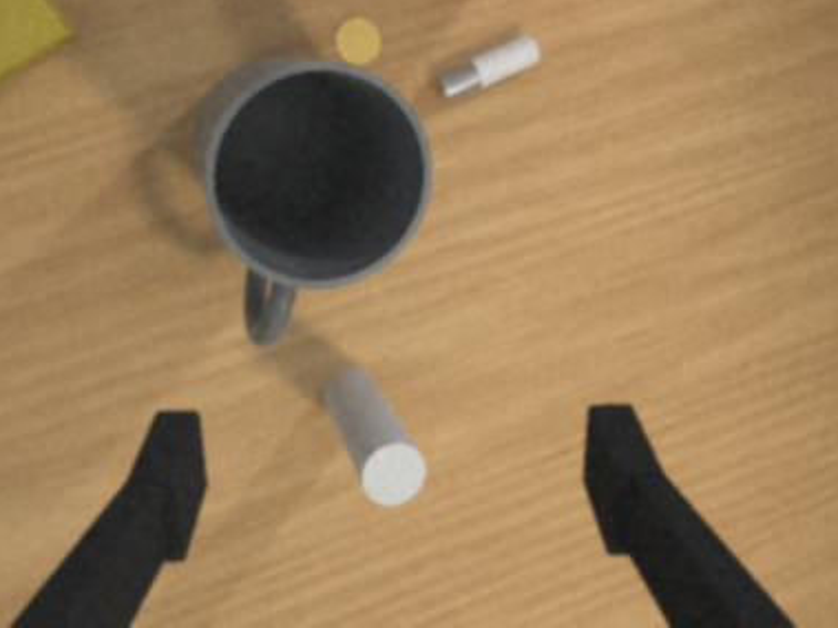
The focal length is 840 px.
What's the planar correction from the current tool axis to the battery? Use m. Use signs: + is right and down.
(+0.046, -0.038)
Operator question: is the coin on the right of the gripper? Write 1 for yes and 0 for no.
0
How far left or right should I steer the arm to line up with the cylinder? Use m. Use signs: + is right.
-0.006
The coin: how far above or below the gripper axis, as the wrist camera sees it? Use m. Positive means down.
-0.051
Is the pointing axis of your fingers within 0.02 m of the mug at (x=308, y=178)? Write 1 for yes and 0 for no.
0
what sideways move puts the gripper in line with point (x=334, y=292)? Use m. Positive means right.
-0.026
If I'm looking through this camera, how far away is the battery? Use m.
0.394
